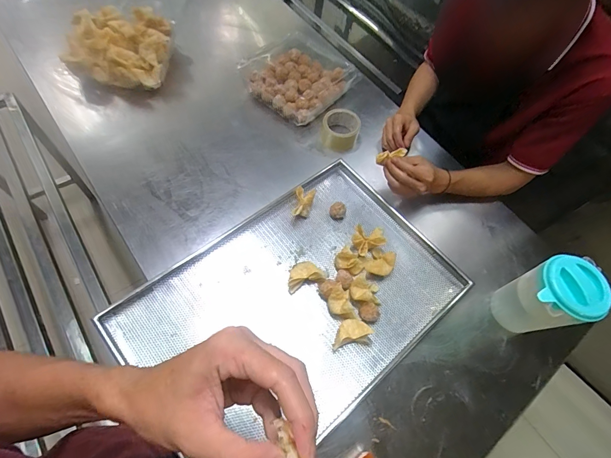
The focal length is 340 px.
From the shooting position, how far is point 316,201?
78.8 centimetres

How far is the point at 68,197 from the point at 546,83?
1.912m

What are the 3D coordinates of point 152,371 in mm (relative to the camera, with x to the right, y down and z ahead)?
(-111, 103, 246)

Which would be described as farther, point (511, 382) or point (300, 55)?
point (300, 55)

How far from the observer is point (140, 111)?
0.947 m

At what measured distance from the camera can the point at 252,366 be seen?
21.9 cm

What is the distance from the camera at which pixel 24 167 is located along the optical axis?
1.312 m

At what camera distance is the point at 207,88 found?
983 millimetres

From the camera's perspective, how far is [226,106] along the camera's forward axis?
961mm

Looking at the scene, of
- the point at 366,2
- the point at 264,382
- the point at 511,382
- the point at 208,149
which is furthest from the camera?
the point at 366,2

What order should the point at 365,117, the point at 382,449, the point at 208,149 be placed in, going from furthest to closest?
the point at 365,117 > the point at 208,149 > the point at 382,449

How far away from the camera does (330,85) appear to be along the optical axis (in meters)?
0.938

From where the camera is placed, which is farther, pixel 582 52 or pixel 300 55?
pixel 300 55

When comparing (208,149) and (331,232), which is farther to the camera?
(208,149)

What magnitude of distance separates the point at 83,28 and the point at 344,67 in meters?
0.703

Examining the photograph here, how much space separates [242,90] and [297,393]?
92.2 centimetres

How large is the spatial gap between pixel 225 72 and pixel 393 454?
1.006 metres

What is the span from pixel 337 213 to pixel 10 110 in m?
1.222

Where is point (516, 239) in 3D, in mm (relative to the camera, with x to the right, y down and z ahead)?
(807, 41, 1300)

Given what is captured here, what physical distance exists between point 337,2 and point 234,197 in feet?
4.739

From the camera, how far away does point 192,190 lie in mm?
773

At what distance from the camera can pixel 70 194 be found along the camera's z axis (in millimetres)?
1639

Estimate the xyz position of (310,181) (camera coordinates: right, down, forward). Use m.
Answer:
(0.011, -0.112, 0.804)
